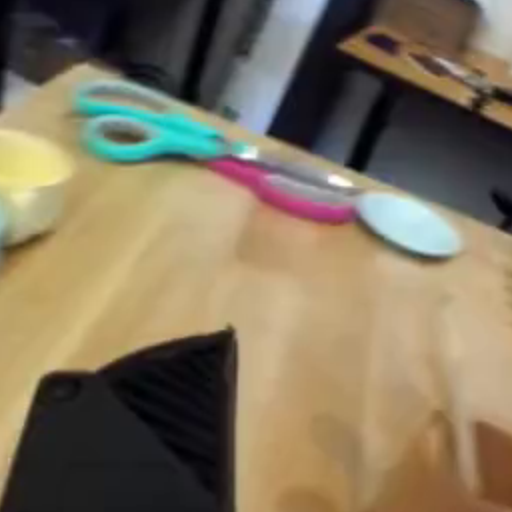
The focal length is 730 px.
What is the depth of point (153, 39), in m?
2.33
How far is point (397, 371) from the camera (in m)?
0.39
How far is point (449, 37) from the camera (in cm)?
186.0
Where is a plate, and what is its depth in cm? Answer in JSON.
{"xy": [397, 217], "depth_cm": 54.0}
